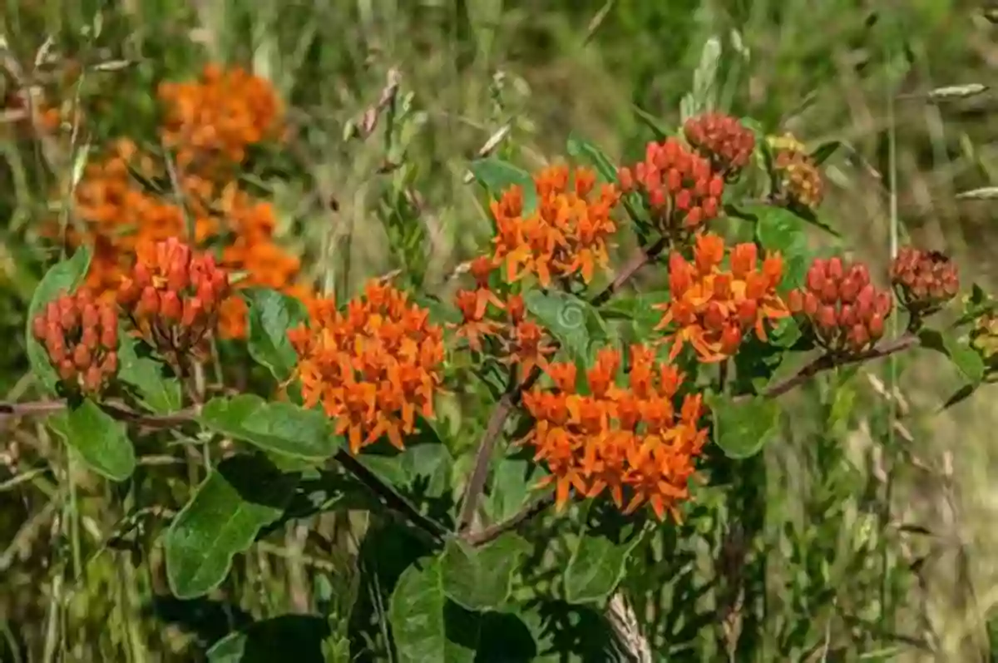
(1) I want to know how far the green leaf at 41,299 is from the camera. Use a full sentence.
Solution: The picture puts the green leaf at 41,299 at a depth of 24.7in.
